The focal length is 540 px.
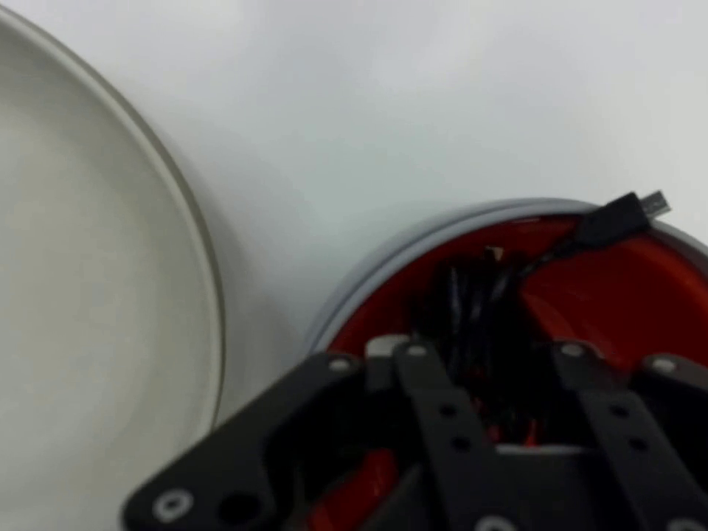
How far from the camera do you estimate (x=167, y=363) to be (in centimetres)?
21.2

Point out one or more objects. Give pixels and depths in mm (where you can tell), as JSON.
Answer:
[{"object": "black cable", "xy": [470, 302]}, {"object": "wider beige-grey bowl", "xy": [40, 259], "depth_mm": 208}, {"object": "orange bowl", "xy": [674, 310], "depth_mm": 191}, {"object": "white table", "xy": [408, 110], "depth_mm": 223}]

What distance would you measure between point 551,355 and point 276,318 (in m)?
0.137

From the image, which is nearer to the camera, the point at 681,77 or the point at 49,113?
the point at 49,113

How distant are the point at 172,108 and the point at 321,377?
144 mm

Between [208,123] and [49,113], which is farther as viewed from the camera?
[208,123]

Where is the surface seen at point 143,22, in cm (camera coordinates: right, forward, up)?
(-7.9, 20.5, 9.1)

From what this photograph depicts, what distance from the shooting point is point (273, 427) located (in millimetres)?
99

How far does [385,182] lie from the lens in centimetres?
22.8

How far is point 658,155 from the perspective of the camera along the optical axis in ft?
0.787

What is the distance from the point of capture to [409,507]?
0.083 meters

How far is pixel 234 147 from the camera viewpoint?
218 millimetres

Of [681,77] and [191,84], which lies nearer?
[191,84]

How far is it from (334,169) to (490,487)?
167 mm

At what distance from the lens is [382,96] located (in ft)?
0.723

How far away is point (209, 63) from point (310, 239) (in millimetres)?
79

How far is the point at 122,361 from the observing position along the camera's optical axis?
217mm

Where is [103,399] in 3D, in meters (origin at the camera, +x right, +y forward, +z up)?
(-0.100, 0.218, -0.054)
